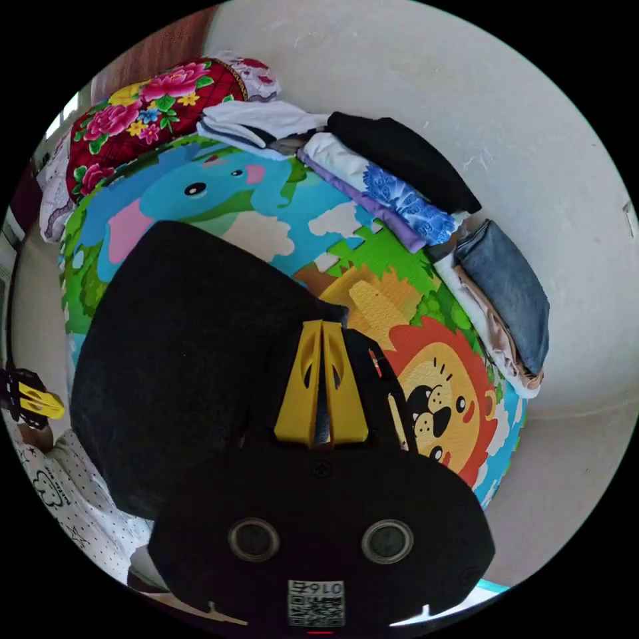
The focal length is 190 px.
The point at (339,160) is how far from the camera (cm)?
37.3 cm
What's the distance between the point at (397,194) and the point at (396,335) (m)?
0.320 m
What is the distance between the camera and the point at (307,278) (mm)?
342 mm
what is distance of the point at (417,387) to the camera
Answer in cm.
32.3 cm
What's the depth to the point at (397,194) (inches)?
13.6 in
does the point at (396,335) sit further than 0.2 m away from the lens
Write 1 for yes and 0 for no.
1
